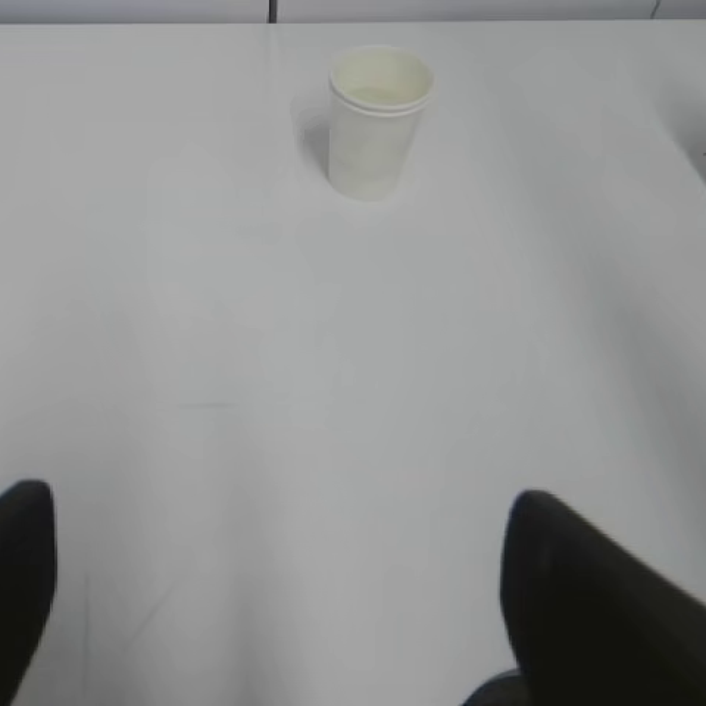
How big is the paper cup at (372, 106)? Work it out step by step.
True span ≈ 10.3 cm
Edges: (344, 193), (392, 48)
Span in pixels = √((392 − 344)² + (193 − 48)²) = 153 px
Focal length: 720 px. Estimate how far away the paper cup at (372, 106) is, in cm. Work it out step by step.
Depth = focal length × true span ÷ span in pixels = 720 × 10.3 ÷ 153 = 48.5 cm
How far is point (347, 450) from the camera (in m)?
0.393
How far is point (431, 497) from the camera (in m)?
0.377
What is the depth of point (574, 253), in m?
0.499
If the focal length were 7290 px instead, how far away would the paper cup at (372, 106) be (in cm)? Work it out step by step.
Depth = focal length × true span ÷ span in pixels = 7290 × 10.3 ÷ 153 = 490.8 cm
